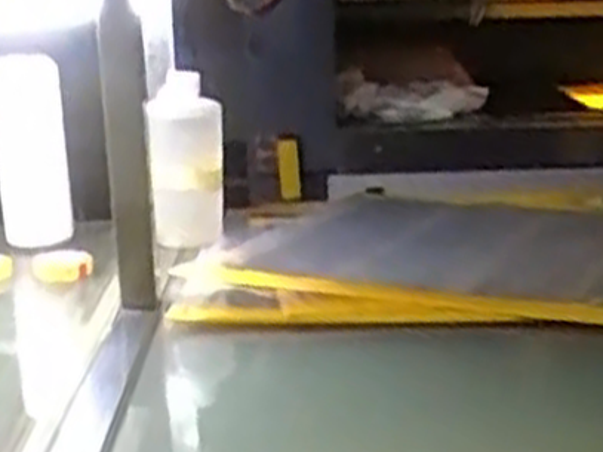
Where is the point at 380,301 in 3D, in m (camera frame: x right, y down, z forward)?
(0.060, 0.058, 0.905)

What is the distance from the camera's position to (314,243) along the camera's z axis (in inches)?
45.55

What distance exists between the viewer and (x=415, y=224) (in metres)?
1.118

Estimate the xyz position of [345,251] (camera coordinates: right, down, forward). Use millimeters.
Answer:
(43, 24, 1138)

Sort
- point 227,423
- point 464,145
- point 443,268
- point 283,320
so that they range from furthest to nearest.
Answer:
point 464,145 → point 227,423 → point 443,268 → point 283,320

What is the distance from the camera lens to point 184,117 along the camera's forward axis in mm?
1079

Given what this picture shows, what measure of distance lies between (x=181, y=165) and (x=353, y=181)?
93.8cm

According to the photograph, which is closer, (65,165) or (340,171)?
(65,165)

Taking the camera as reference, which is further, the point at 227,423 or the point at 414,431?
the point at 227,423

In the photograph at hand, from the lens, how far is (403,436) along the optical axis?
101.1 centimetres

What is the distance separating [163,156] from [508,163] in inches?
41.27

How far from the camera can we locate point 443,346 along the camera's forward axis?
0.931 meters

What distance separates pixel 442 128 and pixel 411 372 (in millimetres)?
1094

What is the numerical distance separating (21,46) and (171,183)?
18.0cm

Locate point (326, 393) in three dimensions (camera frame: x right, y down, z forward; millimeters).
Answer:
(23, 153, 1072)

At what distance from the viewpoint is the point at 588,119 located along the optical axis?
2086 mm

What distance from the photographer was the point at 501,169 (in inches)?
78.90

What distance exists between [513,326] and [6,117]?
52.8 centimetres

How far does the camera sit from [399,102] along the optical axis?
2016mm

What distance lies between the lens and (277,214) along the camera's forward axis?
1.158m

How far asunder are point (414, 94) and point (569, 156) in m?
0.289

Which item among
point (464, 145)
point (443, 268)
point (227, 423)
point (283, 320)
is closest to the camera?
point (283, 320)

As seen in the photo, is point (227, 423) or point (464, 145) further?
point (464, 145)
